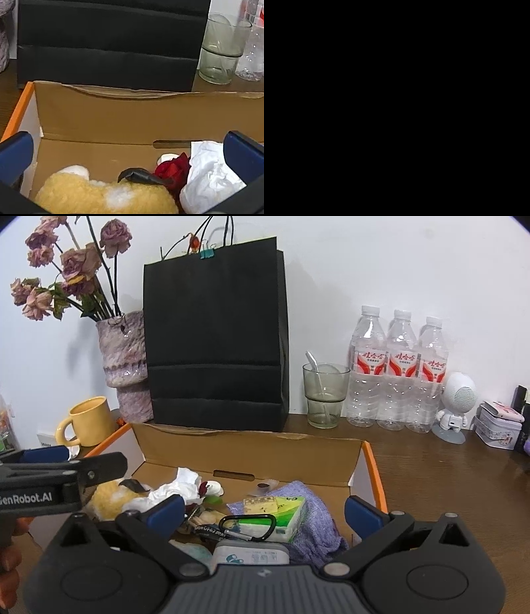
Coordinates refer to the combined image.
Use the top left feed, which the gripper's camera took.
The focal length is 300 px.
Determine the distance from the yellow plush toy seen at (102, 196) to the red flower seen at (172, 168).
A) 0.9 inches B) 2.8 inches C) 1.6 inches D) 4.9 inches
B
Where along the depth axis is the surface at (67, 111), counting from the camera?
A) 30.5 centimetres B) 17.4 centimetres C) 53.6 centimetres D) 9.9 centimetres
A
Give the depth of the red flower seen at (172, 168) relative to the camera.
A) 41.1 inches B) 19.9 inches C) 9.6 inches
C
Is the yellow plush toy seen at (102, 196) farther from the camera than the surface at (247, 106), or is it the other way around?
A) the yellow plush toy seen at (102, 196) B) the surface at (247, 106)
B
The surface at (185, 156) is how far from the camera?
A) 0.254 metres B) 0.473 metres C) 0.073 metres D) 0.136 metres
A
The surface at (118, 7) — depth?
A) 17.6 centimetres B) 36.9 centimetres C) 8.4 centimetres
B
